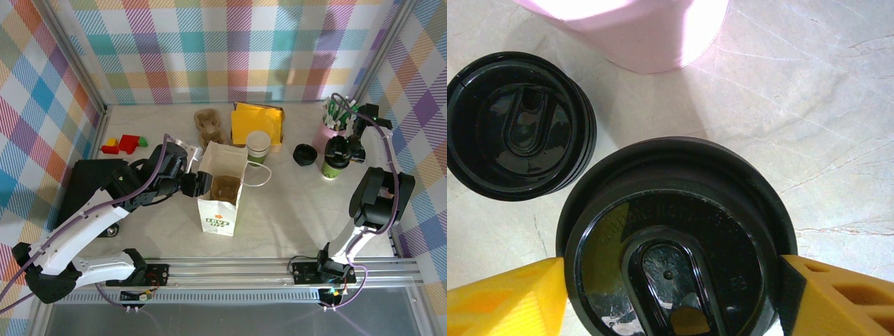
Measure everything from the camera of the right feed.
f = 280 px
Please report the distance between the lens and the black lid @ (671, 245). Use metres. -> 0.087 metres
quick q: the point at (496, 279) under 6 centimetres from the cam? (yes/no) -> no
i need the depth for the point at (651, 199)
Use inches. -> 3.3 inches
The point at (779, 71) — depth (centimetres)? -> 18.6 centimetres
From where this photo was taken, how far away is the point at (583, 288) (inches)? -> 3.7 inches
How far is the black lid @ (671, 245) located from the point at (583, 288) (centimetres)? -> 3.4 centimetres
